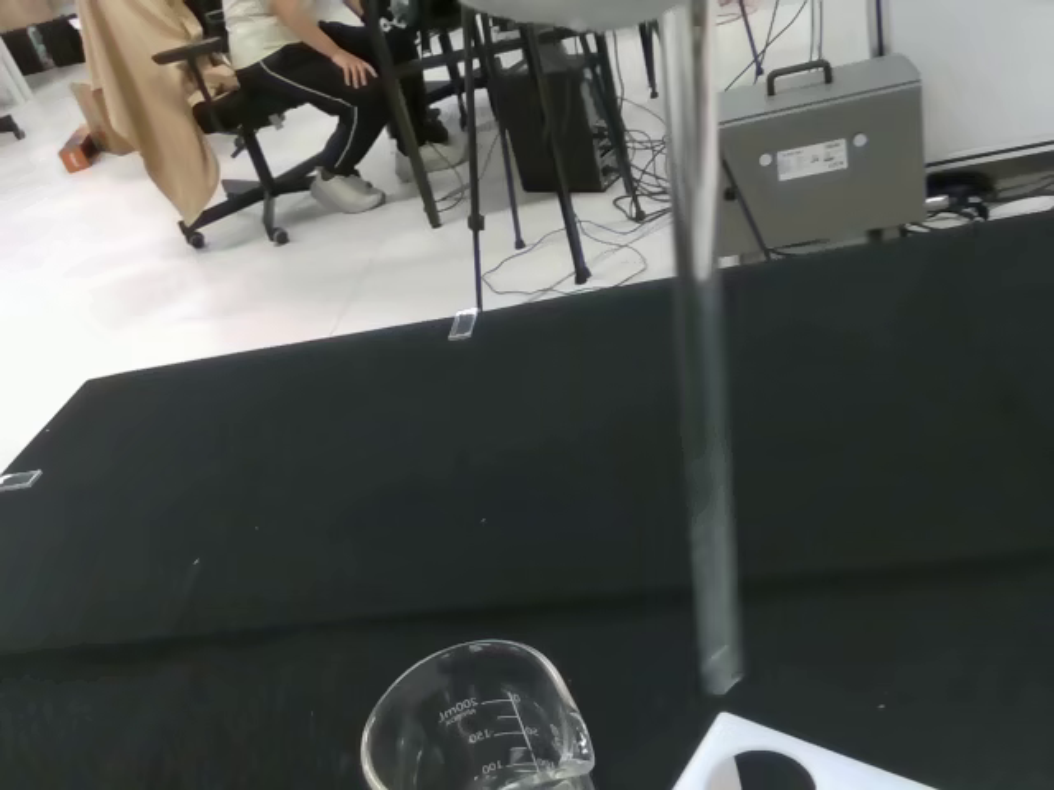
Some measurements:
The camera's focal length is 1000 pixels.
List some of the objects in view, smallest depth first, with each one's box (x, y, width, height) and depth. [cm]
clear glass beaker: [361, 640, 234, 150]; 36.3 cm
gray equipment case: [718, 56, 208, 199]; 212.1 cm
black tripod: [463, 8, 181, 303]; 283.4 cm
black computer tower: [491, 48, 127, 145]; 298.5 cm
beige cloth: [77, 0, 160, 222]; 320.8 cm
black office chair: [153, 0, 168, 249]; 322.1 cm
orange box: [59, 125, 40, 48]; 478.1 cm

